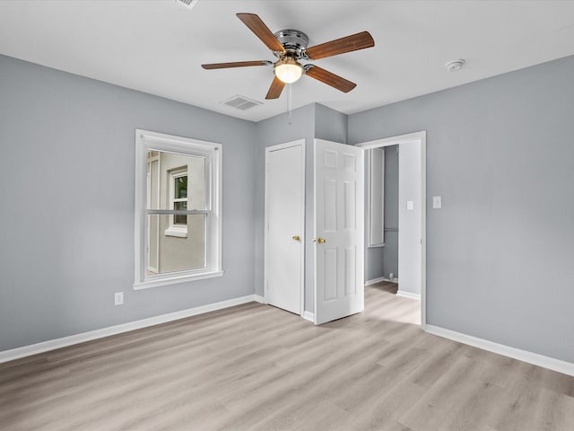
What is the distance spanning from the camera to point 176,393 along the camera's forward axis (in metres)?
2.27

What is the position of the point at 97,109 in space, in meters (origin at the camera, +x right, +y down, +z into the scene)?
(-1.94, -1.08, 3.24)

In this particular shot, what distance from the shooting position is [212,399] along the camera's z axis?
2.21 m

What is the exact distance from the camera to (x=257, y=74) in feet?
10.2

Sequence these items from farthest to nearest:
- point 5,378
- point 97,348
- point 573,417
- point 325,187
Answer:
1. point 325,187
2. point 97,348
3. point 5,378
4. point 573,417

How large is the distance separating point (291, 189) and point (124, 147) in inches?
78.0

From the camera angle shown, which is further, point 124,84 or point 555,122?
point 124,84

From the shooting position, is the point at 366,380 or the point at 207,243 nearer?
the point at 366,380

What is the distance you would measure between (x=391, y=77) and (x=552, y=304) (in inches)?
98.3

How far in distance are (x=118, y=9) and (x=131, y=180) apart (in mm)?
1775

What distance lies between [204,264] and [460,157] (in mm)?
3350

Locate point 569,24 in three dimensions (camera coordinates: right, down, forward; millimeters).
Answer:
(1979, -1337, 2221)

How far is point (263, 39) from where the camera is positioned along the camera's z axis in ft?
6.54

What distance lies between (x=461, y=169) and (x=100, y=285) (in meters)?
3.89

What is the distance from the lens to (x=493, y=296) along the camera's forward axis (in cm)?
303

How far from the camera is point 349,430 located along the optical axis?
189 cm

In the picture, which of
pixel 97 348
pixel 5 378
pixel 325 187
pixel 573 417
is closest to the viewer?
pixel 573 417

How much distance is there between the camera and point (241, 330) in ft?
11.4

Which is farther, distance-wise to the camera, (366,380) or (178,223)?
(178,223)

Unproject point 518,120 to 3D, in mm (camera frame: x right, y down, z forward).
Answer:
(2127, -868, 2904)

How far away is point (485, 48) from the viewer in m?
2.57

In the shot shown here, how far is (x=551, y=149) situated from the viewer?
8.95ft

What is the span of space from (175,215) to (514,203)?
3.73 metres
